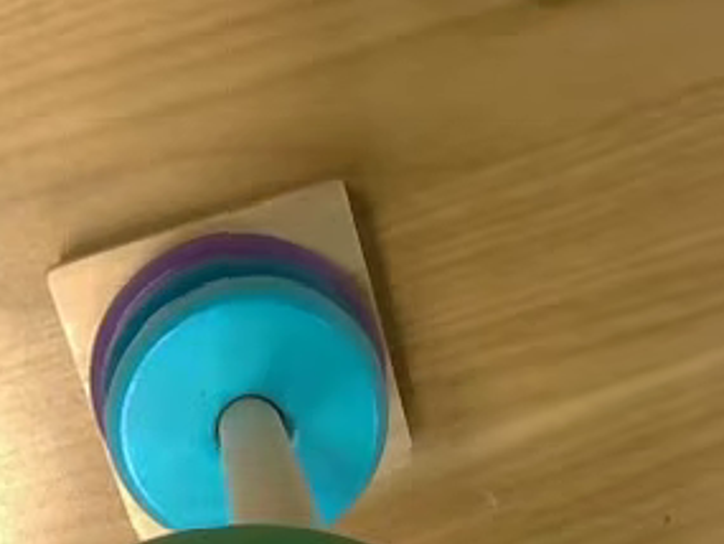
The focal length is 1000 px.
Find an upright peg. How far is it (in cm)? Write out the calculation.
Location: (257, 463)
Opposite edges: (225, 475), (294, 457)
Apparent size = sqrt((294 - 225)**2 + (475 - 457)**2) = 71 px
Real size ~ 1.3 cm
Depth = focal length * real size / apparent size = 1000 * 1.3 / 71 = 18.3 cm
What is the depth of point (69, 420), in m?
0.299
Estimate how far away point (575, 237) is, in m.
0.292
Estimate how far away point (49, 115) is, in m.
0.276
